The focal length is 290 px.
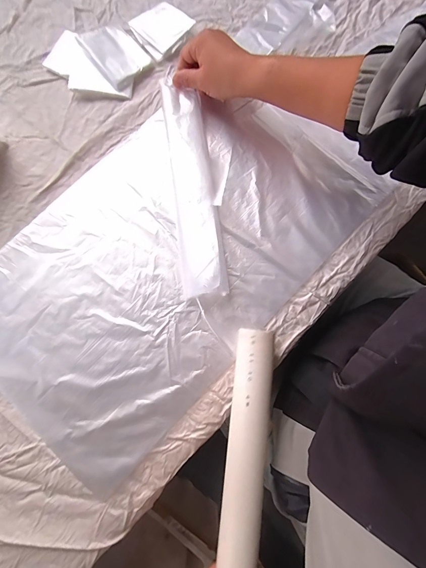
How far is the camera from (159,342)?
34.0 centimetres

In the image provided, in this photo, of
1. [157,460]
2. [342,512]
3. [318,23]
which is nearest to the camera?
[342,512]

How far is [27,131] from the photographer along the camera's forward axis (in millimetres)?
392

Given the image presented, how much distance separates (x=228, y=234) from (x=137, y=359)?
186mm

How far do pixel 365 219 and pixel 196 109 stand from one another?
0.263m

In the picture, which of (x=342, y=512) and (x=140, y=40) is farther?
(x=140, y=40)

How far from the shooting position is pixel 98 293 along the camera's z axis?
0.351 metres

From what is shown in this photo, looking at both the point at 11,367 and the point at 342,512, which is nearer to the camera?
the point at 342,512

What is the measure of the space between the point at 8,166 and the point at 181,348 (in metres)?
0.331

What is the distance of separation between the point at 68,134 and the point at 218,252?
27.1cm

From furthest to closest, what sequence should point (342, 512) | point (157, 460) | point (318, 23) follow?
point (318, 23) → point (157, 460) → point (342, 512)

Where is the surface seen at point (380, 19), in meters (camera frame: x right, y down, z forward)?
(0.240, -0.380, 0.416)

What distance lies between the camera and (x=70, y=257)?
0.361m

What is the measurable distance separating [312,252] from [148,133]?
0.266 metres

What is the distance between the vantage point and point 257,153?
0.384 m

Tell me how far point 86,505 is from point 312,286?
1.150 feet

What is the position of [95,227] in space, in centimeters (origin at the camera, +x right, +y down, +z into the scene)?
(-14.9, -7.1, 36.7)

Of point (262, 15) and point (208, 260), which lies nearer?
point (208, 260)

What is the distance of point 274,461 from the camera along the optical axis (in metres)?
0.320

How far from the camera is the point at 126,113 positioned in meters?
0.395

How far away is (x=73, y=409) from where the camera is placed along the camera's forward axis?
0.327 metres

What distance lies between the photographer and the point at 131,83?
400mm

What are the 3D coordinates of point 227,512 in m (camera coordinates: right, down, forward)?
(0.014, 0.224, 0.283)
